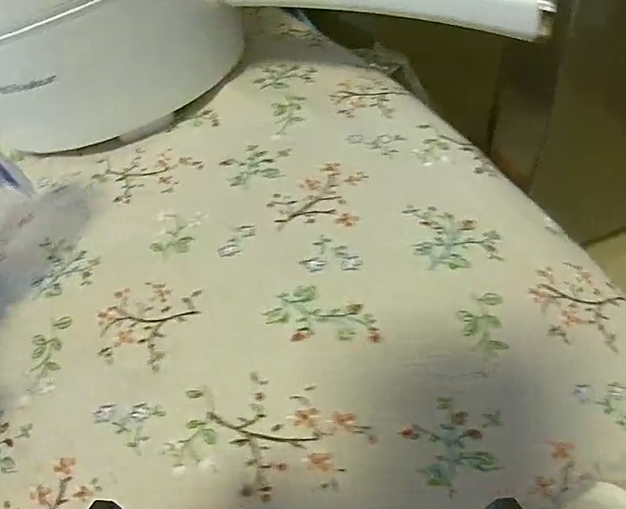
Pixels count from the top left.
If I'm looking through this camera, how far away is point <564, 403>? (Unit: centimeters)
19.8
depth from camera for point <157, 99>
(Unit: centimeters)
32.8
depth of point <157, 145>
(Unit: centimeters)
33.9
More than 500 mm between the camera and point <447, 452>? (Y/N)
N.
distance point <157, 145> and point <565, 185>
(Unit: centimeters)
38.6
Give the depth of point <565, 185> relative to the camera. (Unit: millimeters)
477
